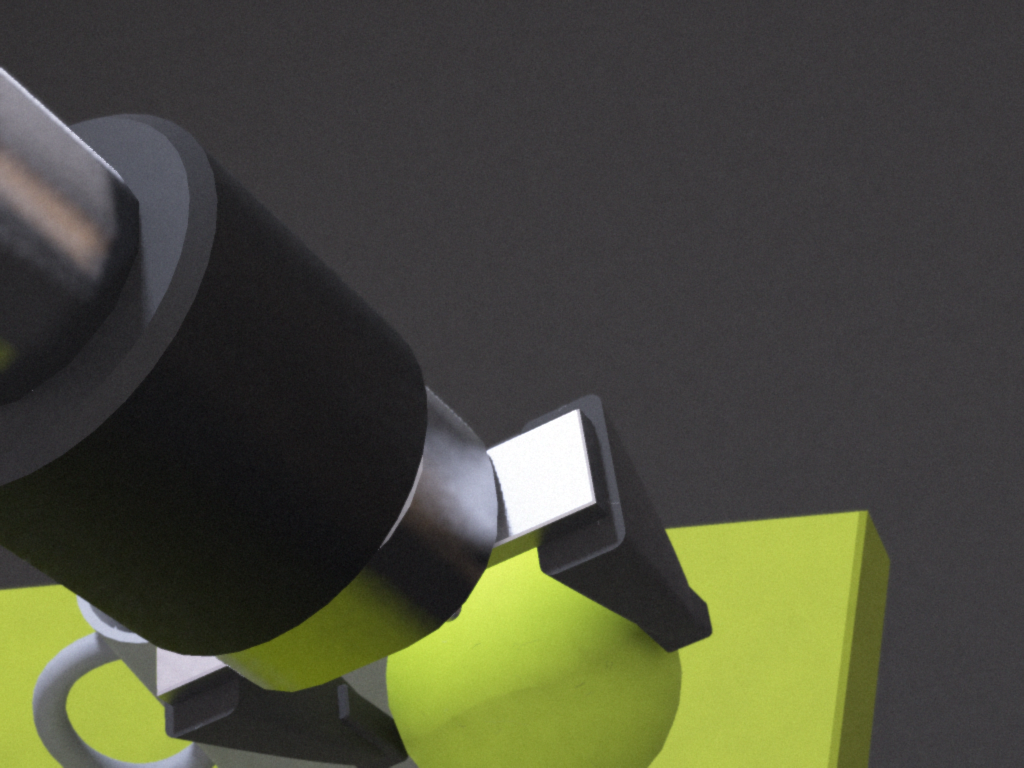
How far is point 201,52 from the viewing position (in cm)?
267.0

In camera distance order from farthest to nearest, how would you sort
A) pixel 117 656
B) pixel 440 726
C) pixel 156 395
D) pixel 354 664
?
pixel 117 656 → pixel 440 726 → pixel 354 664 → pixel 156 395

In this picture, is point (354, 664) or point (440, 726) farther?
point (440, 726)

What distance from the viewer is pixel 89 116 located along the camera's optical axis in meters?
2.674

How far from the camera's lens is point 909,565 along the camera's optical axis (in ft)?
5.446

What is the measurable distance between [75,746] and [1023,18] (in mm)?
1642

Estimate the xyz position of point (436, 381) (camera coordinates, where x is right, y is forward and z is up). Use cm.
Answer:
(-7.4, 204.5, 0.2)

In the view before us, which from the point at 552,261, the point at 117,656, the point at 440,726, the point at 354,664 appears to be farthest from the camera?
the point at 552,261

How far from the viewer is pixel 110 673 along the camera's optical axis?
729mm

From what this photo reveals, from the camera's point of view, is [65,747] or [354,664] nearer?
[354,664]

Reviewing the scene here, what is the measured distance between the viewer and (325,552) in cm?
34.1

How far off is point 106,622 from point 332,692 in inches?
7.39

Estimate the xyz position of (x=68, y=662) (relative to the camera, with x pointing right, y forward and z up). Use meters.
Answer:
(-0.129, 0.605, -0.081)

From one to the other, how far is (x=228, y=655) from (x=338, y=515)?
50 millimetres

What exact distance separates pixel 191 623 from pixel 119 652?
256 mm

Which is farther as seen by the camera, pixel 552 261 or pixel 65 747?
pixel 552 261

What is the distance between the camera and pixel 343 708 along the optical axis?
434mm

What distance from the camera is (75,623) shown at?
754mm

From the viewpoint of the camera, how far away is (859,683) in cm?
61.5

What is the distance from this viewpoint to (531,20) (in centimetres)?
241.2

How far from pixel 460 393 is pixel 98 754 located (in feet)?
4.562

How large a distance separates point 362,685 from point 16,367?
0.320 meters

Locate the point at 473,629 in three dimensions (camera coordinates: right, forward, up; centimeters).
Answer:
(-0.8, 42.0, -5.0)
